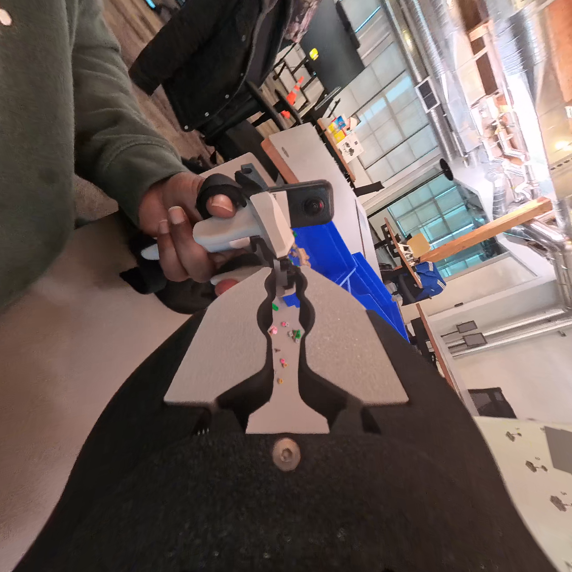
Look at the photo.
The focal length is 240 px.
(1) Quick one: depth of the spot at pixel x=468, y=367 in inches? Reply in plain English.
Solution: It's 177.6 inches away.
(2) Please report the distance between the lens and the spot at pixel x=71, y=45. [inches] Reply in plain English.
Solution: That's 7.6 inches.
(3) Looking at this photo, what's the depth of the spot at pixel x=15, y=394 in inches? Reply in plain English.
Solution: Maybe 6.4 inches.
(4) I want to know how far the spot at pixel x=71, y=45 is from the spot at pixel x=468, y=367. [inches] Reply in plain English.
Solution: Around 231.7 inches, point to point.
